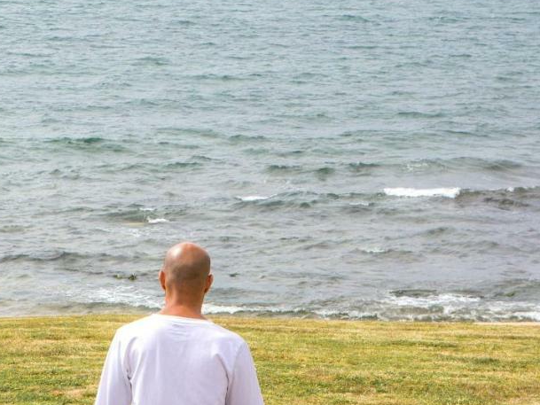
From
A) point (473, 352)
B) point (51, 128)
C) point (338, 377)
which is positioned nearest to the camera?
point (338, 377)

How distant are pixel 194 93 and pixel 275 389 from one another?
1628 inches

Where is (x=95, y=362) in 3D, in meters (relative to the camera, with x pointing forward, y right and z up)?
(10.52, -1.64, -1.50)

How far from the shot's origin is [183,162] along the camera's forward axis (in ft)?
119

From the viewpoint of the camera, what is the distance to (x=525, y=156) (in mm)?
36975

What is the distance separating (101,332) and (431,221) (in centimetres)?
1784

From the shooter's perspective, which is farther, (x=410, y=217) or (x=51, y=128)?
(x=51, y=128)

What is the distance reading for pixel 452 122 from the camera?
4311 cm

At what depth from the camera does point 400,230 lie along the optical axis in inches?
1131

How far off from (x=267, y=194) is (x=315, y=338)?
64.0ft

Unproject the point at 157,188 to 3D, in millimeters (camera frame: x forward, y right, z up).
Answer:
(32889, -3290, 415)

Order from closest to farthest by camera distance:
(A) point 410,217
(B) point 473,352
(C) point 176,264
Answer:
(C) point 176,264, (B) point 473,352, (A) point 410,217

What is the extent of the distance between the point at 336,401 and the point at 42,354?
3.28 metres

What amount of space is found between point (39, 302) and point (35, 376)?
539 inches

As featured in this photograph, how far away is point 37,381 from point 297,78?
44.7 m

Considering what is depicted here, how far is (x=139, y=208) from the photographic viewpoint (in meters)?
30.7

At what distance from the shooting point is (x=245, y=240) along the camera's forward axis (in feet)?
91.3

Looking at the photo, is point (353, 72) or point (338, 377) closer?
point (338, 377)

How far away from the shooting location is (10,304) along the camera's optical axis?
75.1 ft

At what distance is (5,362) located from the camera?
10.2 metres

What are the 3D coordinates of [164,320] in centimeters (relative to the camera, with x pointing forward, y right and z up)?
(554, -52, -58)

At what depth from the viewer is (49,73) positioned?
55305 mm

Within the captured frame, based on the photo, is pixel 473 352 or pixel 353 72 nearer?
pixel 473 352
